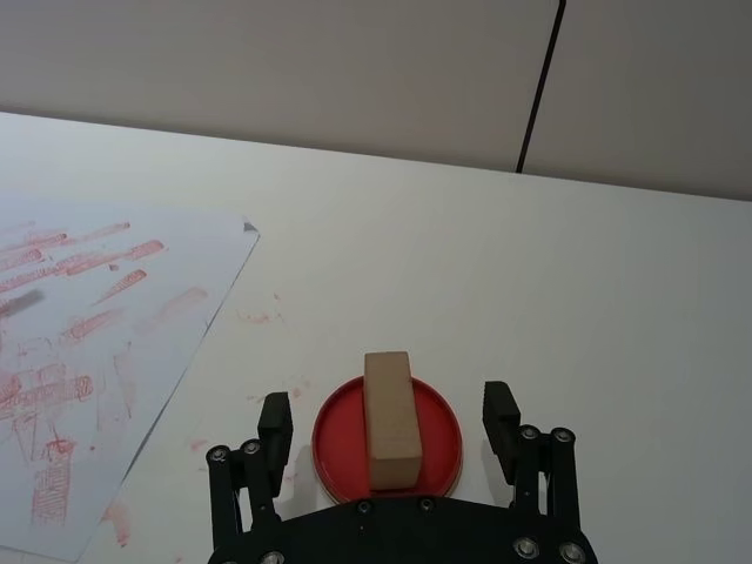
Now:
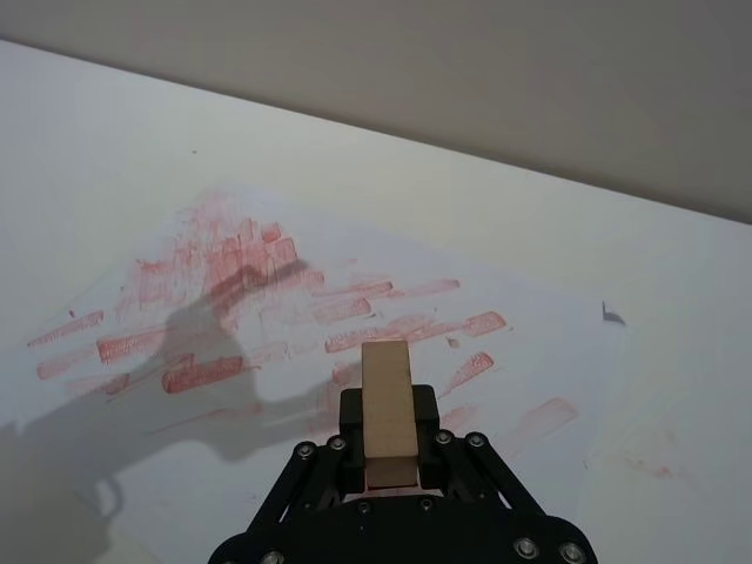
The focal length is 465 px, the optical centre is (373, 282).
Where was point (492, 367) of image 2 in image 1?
[145, 278]
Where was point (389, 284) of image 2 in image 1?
[63, 235]
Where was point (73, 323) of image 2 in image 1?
out of view
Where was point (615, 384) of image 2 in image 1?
[243, 272]
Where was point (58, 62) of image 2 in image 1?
out of view
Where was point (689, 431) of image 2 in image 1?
[290, 291]
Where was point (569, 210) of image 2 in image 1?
[233, 160]
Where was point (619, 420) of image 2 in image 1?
[241, 293]
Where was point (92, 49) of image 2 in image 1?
out of view
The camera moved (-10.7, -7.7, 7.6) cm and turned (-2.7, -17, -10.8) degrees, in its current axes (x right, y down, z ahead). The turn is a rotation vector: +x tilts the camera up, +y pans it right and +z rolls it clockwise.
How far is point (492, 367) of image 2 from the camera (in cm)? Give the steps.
Same point in image 1: (145, 278)
Lens distortion: small
Corrected for the turn = (145, 278) rotated by (2.7, 17, 10.8) degrees = (303, 231)
Parallax in x = 303 - 492 = -189 px
Pixels from centre = 303 - 373 = -70 px
Depth = (focal length * move right - pixels from centre * move ahead) / parallax = (465 * (-10.7) - (-70) * 7.6) / (-189) = (-4975.5 - (-532)) / (-189) = -4443.5 / (-189) = 23.5 cm
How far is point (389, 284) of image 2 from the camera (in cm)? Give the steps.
Same point in image 1: (63, 235)
Lens distortion: small
Corrected for the turn = (63, 235) rotated by (2.7, 17, 10.8) degrees = (245, 182)
Parallax in x = 245 - 389 = -144 px
Pixels from centre = 245 - 373 = -128 px
Depth = (focal length * move right - pixels from centre * move ahead) / parallax = (465 * (-10.7) - (-128) * 7.6) / (-144) = (-4975.5 - (-972.8)) / (-144) = -4002.7 / (-144) = 27.8 cm
